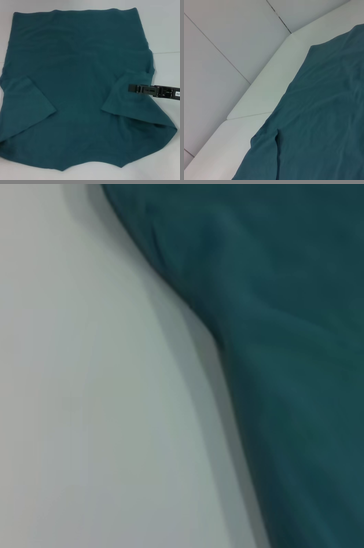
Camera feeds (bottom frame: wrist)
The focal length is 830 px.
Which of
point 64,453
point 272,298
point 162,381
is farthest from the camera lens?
point 272,298

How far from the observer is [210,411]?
0.285 metres

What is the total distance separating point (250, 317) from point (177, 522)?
3.98 inches

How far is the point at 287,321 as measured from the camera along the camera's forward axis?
0.330m

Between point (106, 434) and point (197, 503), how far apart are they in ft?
0.113

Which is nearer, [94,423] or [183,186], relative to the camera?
[94,423]

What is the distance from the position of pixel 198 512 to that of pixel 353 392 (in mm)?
99

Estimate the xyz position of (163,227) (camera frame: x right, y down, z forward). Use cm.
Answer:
(-0.7, -5.5, 33.6)

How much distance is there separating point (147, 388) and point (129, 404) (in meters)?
0.012

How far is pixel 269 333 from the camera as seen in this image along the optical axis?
1.048 feet

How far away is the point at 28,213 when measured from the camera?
308mm

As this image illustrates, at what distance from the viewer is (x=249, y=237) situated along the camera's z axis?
363 millimetres

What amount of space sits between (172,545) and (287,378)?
0.091 m

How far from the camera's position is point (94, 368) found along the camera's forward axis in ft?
0.883

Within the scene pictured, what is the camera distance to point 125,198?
33.9 cm

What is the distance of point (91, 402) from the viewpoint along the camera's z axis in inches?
10.16

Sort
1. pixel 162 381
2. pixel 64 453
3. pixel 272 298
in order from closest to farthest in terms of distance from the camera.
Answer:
pixel 64 453, pixel 162 381, pixel 272 298

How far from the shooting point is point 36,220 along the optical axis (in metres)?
0.307

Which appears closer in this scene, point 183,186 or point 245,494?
point 245,494

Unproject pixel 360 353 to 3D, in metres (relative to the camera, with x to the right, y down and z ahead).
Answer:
(0.073, -0.005, 0.338)

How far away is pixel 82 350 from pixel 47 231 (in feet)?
0.186

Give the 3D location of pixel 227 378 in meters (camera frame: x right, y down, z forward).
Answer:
(0.016, 0.004, 0.298)
